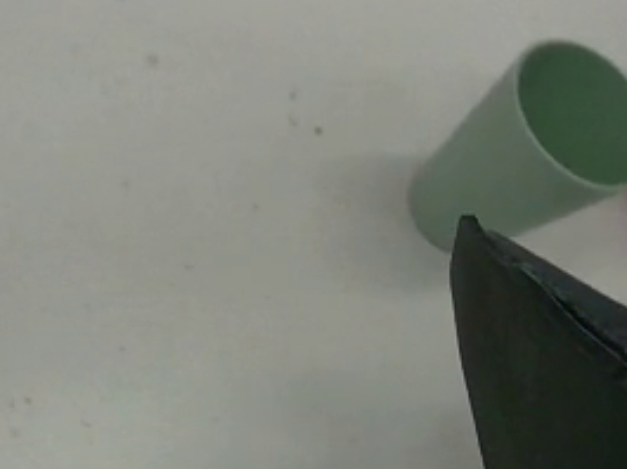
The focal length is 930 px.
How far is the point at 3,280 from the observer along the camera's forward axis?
446 mm

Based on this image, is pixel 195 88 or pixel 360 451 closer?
pixel 360 451

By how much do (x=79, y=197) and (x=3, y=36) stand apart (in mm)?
104

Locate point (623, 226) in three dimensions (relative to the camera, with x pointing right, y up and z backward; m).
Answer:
(0.204, 0.007, -0.633)

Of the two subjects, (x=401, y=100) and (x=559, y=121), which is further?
(x=401, y=100)

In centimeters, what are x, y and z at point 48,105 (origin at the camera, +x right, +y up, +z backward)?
(-14.5, 7.0, -49.0)

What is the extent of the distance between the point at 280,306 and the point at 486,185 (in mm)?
127

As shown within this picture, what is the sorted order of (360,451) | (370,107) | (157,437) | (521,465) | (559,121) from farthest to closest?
(370,107), (559,121), (360,451), (157,437), (521,465)

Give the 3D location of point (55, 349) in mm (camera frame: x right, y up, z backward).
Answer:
(-125, -55, -445)

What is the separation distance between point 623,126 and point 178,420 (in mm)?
277

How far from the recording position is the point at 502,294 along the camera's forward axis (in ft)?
0.422

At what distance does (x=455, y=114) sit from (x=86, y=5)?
0.247 m

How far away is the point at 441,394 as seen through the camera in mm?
526

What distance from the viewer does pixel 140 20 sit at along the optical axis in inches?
21.08

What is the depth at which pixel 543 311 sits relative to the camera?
0.115m

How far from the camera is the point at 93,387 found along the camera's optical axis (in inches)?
17.54

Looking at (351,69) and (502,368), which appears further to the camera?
(351,69)

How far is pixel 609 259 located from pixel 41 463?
1.245 feet

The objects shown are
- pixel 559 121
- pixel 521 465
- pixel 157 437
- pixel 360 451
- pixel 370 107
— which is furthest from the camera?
pixel 370 107

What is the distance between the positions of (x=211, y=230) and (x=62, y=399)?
121mm

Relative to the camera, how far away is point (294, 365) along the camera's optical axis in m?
0.494

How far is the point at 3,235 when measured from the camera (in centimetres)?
45.4

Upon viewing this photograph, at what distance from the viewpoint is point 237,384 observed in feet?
1.566
